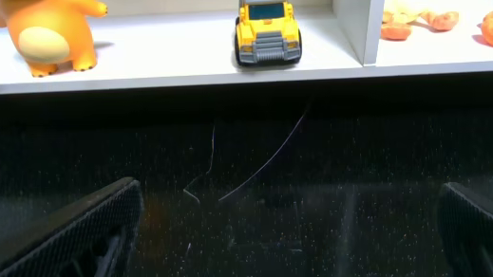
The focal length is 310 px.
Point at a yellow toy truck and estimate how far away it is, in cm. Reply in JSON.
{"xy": [269, 35], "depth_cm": 27.1}
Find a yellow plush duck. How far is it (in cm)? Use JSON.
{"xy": [410, 2], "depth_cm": 34.5}
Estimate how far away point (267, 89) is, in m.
0.446
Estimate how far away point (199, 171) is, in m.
0.322
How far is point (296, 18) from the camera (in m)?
0.406
